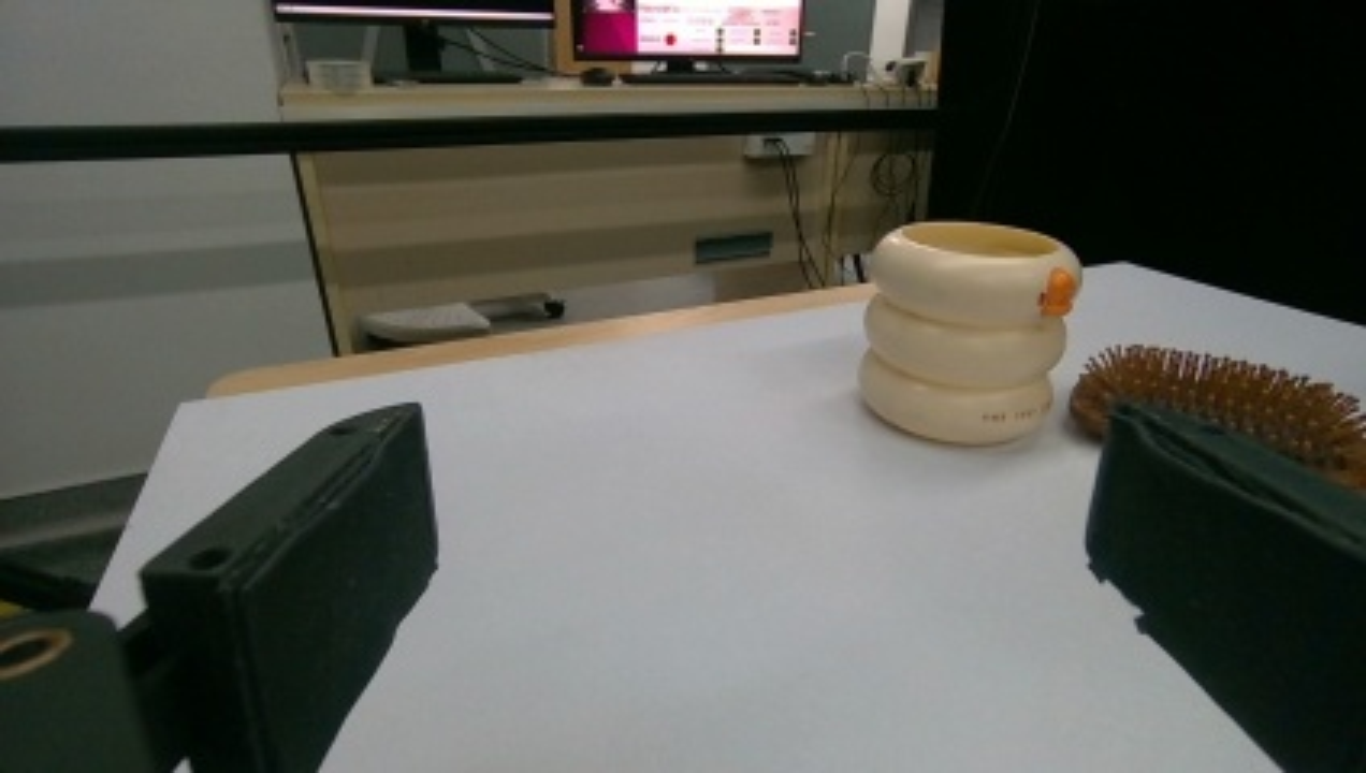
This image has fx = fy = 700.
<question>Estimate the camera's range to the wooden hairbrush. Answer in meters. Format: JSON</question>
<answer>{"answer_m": 0.343}</answer>
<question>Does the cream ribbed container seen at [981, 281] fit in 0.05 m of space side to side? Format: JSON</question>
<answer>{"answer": false}</answer>
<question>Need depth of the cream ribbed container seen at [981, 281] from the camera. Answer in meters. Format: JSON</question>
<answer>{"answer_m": 0.325}</answer>
